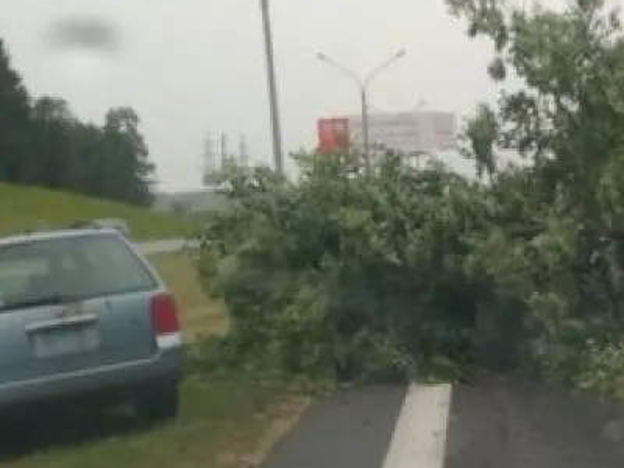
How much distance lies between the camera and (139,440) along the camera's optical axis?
11.7 metres

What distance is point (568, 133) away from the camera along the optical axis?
13.8m

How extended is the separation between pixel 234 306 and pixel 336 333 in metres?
1.03

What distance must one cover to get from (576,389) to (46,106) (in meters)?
5.14

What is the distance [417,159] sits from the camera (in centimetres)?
1468

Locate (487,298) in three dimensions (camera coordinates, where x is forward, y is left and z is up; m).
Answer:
(14.09, -1.39, -0.51)

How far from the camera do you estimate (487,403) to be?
42.4 ft

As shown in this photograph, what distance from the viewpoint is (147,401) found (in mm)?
12232

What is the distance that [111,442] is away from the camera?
11.7m

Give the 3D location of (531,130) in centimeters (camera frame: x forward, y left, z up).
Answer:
(1398, -172, 82)

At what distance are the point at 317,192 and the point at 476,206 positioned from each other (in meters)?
1.35

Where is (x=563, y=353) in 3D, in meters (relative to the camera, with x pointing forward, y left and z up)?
(13.39, -1.91, -0.90)

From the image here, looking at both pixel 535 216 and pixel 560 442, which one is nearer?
pixel 560 442

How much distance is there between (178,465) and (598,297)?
434cm

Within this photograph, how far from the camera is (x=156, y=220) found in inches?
601

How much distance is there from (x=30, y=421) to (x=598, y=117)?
493 centimetres

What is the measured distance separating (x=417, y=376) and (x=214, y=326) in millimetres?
1973

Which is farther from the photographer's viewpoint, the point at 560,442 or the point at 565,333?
the point at 565,333

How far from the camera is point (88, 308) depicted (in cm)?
1149

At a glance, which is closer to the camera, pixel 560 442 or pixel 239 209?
pixel 560 442

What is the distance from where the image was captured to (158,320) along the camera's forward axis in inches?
466
